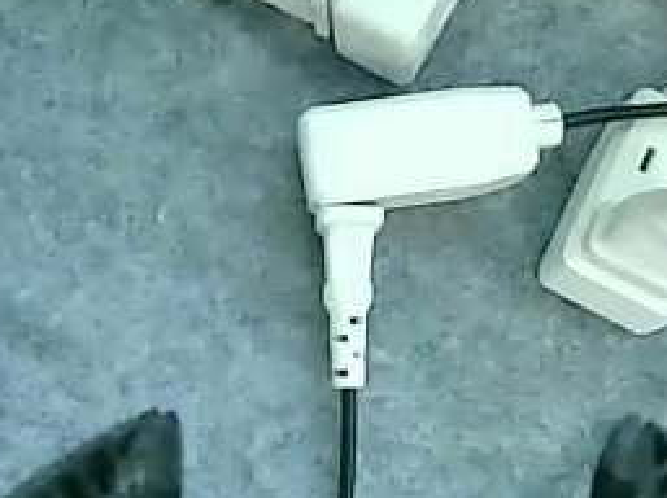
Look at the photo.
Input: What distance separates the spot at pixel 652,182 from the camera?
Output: 10.2 in, roughly.
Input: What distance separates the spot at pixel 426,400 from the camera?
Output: 10.4 in, roughly.
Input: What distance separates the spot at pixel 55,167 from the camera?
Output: 10.4 in, roughly.
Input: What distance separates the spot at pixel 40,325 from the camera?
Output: 10.1 in, roughly.
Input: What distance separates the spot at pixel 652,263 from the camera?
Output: 9.8 in, roughly.
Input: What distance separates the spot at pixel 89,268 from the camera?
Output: 10.3 in, roughly.
